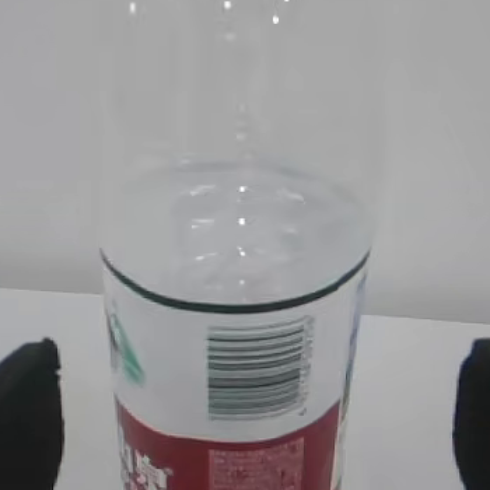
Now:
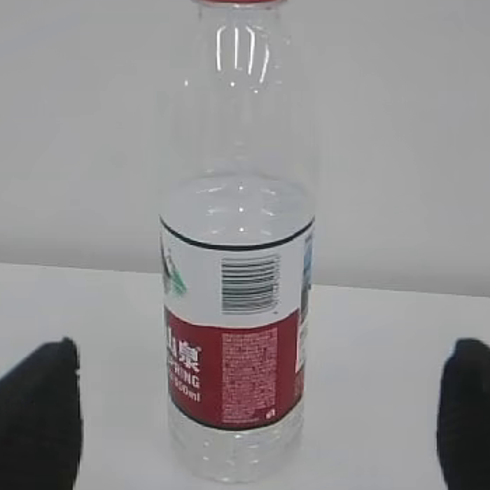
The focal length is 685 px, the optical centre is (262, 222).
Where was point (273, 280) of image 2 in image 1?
[300, 361]
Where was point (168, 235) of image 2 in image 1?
[115, 283]
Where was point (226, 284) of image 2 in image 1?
[215, 371]
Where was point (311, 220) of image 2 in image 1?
[365, 255]
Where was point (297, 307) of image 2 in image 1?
[337, 398]
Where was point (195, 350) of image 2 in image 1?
[162, 473]
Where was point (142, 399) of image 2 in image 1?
out of view
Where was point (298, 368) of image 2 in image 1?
[334, 487]
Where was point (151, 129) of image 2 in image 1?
[117, 104]
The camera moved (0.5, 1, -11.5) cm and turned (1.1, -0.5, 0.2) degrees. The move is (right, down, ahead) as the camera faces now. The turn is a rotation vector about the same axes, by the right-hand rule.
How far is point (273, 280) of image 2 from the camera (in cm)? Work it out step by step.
In image 1: (300, 361)
Lens distortion: small
With the camera's turn undone = (300, 361) rotated by (-1.1, 0.5, -0.2) degrees = (307, 375)
Parallax in y = 375 − 280 = 95 px
Pixels from centre = 375 − 222 = 153 px
Depth = (focal length × move down − pixels from centre × move ahead) / parallax = (685 × 1 − 153 × (-11.5)) / 95 = (685 − (-1759.5)) / 95 = 2444.5 / 95 = 25.7 cm
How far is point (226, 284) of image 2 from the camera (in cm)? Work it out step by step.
In image 1: (215, 371)
Lens distortion: small
With the camera's turn undone = (215, 371) rotated by (-1.1, 0.5, -0.2) degrees = (221, 385)
Parallax in y = 385 − 284 = 101 px
Pixels from centre = 385 − 222 = 163 px
Depth = (focal length × move down − pixels from centre × move ahead) / parallax = (685 × 1 − 163 × (-11.5)) / 101 = (685 − (-1874.5)) / 101 = 2559.5 / 101 = 25.3 cm
